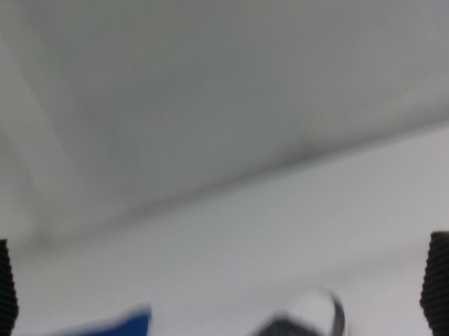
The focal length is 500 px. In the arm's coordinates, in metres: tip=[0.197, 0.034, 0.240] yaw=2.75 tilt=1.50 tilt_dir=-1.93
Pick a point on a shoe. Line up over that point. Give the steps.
Shoe: pixel (301, 320)
Where the gripper would land: below the picture
Error right in the picture ≈ -0.009 m
Error up in the picture ≈ 0.173 m
Picture right, in the arm's axes = (cos(yaw), sin(yaw)) = (cos(2.75), sin(2.75)) = (-0.924, 0.382)
Picture up, in the arm's axes = (-sin(yaw), cos(yaw)) = (-0.382, -0.924)
Move = error right × picture right + error up × picture up = -0.009 × (-0.924, 0.382) + 0.173 × (-0.382, -0.924) = (-0.058, -0.163) m
Target = tip + move = (0.197, 0.034) + (-0.058, -0.163) = (0.139, -0.129) m
Distance to move = √((-0.058)² + (-0.163)²) = 0.173 m
Lined up to begin with (within 0.02 m)? 0.173 ≥ 0.02, so no
